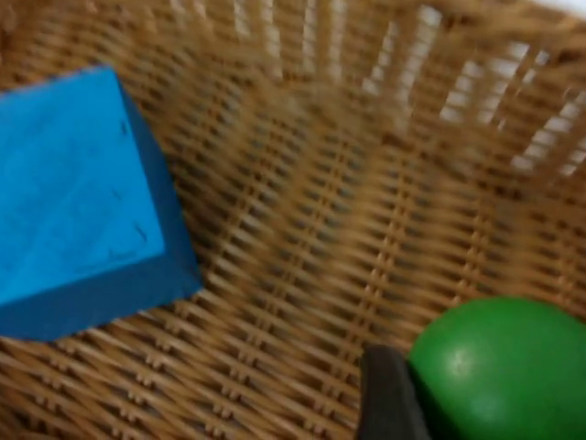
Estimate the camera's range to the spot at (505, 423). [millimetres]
96 mm
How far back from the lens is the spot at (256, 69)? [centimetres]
18.1 cm
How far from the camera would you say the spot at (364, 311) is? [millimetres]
159 mm
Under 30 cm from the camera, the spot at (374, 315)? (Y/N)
Y
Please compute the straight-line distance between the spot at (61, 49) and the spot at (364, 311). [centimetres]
13.4 cm
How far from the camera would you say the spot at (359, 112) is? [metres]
0.175 m
